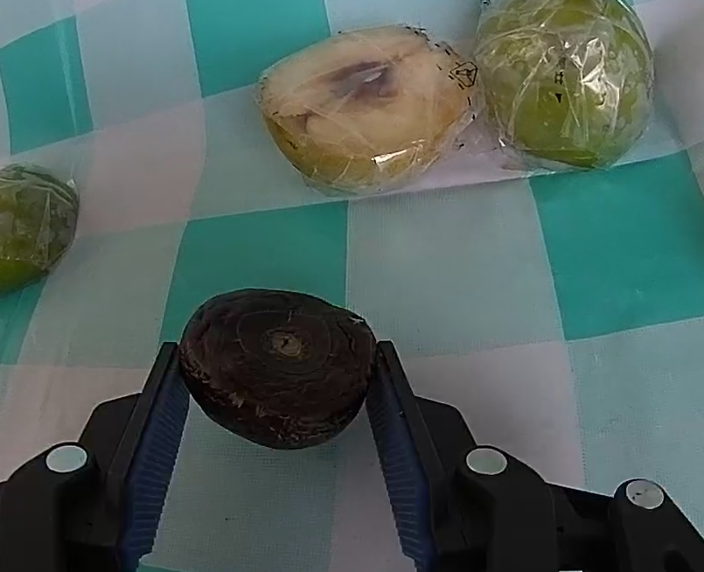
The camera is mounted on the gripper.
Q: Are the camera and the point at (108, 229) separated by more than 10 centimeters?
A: Yes.
